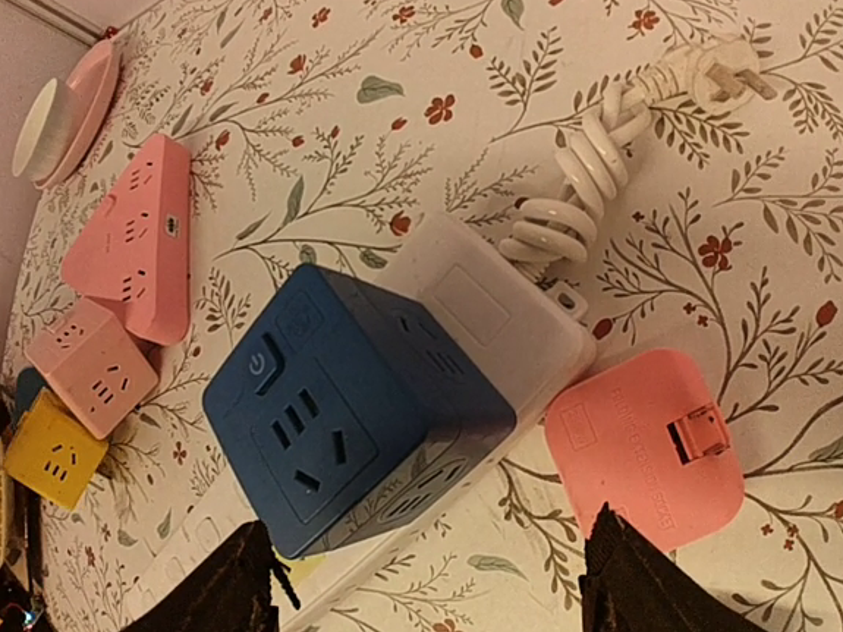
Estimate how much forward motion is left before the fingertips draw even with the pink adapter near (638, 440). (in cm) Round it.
5
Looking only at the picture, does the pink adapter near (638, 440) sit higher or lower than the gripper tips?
higher
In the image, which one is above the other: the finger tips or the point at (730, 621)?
the finger tips
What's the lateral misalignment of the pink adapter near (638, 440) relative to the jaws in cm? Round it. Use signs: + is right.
7
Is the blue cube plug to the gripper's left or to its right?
left
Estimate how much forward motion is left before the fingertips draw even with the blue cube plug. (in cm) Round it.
3
